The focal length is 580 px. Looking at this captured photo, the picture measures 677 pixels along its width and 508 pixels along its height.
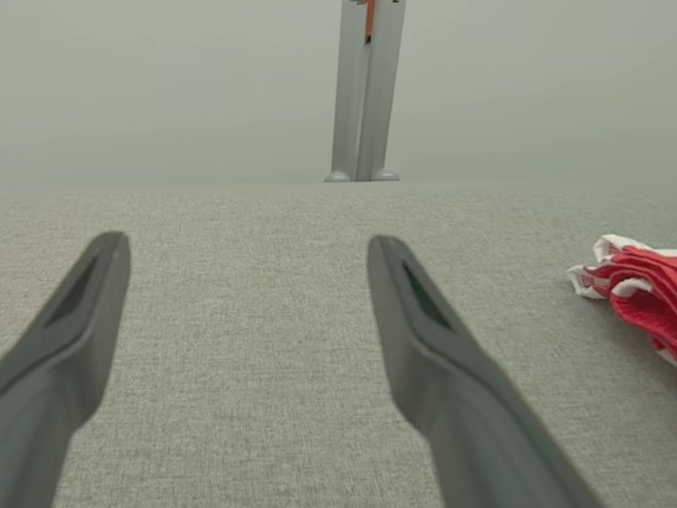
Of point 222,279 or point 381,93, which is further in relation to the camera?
point 381,93

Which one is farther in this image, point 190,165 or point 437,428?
point 190,165

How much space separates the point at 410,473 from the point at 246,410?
7.4 centimetres

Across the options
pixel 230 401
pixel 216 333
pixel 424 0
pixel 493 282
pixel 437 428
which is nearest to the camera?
pixel 437 428

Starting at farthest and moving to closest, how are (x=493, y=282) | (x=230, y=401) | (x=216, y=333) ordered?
(x=493, y=282), (x=216, y=333), (x=230, y=401)

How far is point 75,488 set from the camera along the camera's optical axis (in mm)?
221

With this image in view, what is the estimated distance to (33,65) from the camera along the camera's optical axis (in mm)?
661

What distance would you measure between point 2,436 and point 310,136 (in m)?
0.749

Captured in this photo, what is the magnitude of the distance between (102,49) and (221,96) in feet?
0.532

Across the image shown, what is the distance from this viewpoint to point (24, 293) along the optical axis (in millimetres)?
319

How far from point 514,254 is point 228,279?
18.4 cm

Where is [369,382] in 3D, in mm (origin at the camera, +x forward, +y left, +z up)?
(285, -14, -60)

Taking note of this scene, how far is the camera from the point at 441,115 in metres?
0.808

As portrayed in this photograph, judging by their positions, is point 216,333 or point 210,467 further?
point 216,333

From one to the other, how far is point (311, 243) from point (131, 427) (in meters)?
0.178

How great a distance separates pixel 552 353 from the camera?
12.34 inches

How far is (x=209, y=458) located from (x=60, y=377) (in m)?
0.183

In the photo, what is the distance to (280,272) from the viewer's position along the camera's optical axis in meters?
0.355

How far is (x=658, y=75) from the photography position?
83.5cm

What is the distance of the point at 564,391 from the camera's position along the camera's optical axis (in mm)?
292

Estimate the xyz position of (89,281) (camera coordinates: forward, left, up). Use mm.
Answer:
(87, 39, -5)

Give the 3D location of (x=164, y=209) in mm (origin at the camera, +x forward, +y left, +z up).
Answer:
(421, 130, 34)

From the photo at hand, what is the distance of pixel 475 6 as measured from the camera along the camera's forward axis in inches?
29.06
